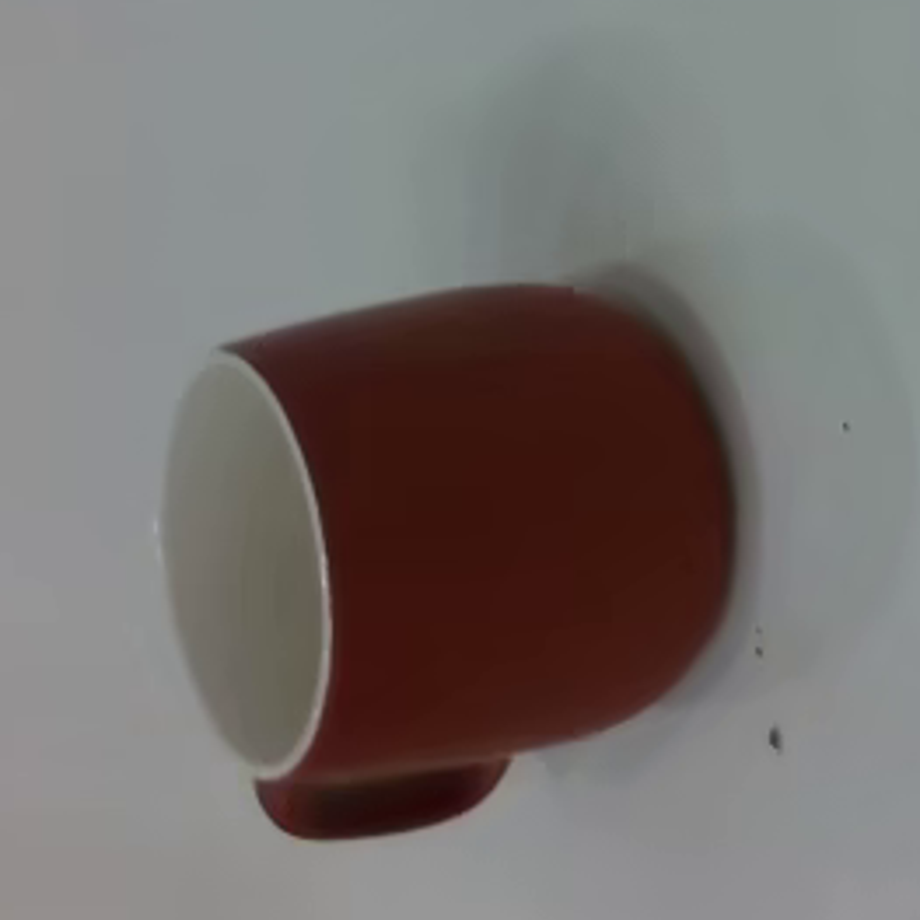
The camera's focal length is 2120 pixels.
Tell me if the red cup at (453, 519) would slide into a 20 cm opening without touching the sides.
yep

Estimate the camera's range to the red cup at (453, 519). Answer in centimetres.
about 37.2 cm

